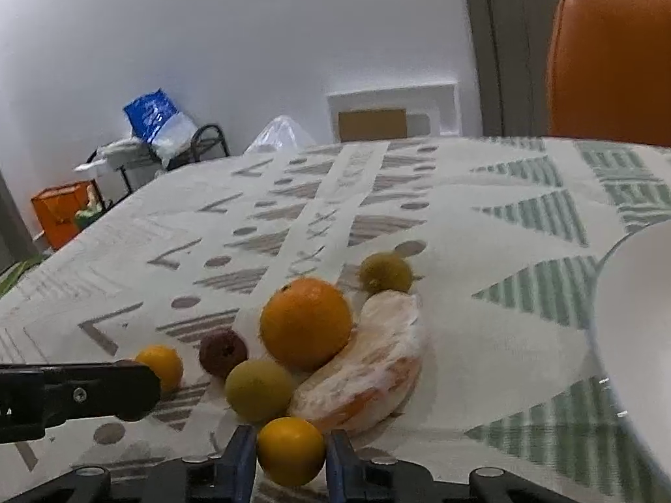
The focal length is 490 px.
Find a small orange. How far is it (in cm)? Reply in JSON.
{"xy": [290, 451], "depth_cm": 12.9}
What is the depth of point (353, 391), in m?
0.18
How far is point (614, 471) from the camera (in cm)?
14.0
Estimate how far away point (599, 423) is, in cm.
15.7
